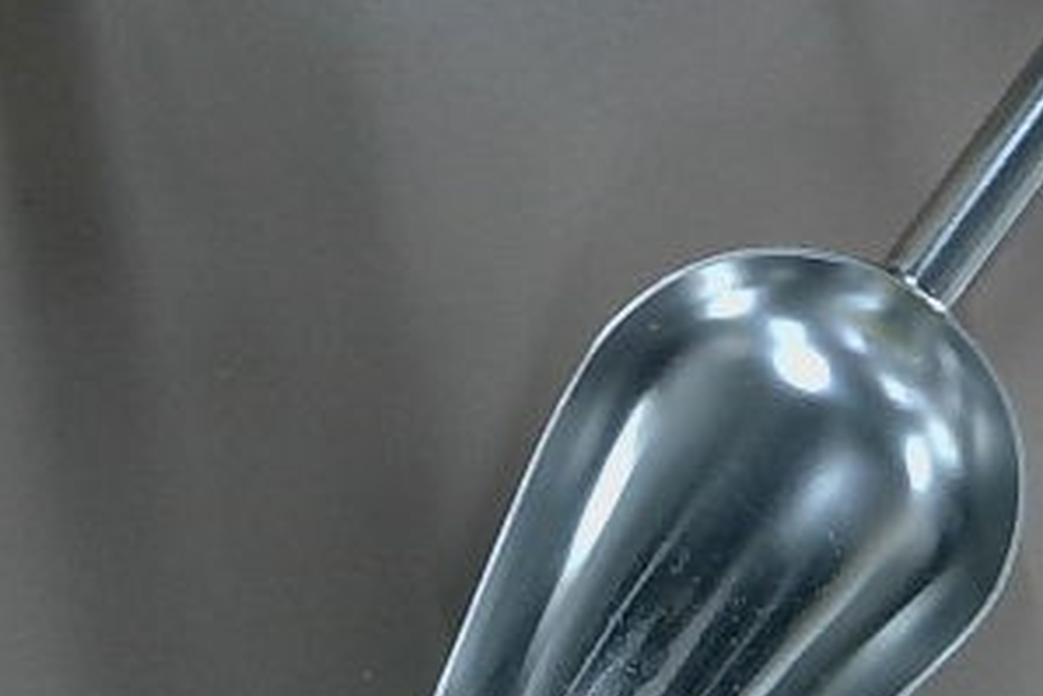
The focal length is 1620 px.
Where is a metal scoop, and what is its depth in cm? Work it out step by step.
Position in the image: (750, 543)
Endpoints: (754, 248), (1022, 515)
Size in the image = sqrt((1022 - 754)^2 + (515 - 248)^2) = 378 px
Real size: about 7.8 cm
Depth = focal length * real size / size in the image = 1620 * 7.8 / 378 = 33.4 cm
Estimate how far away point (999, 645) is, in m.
0.372
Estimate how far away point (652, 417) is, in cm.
35.0
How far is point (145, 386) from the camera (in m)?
0.381
